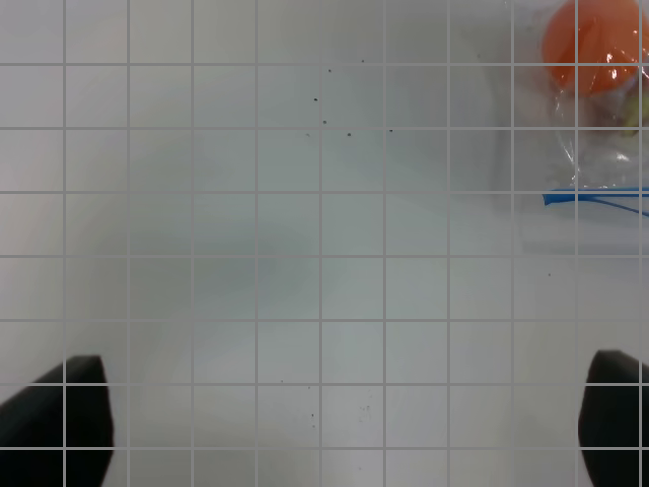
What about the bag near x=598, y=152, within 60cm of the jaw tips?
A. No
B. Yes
B
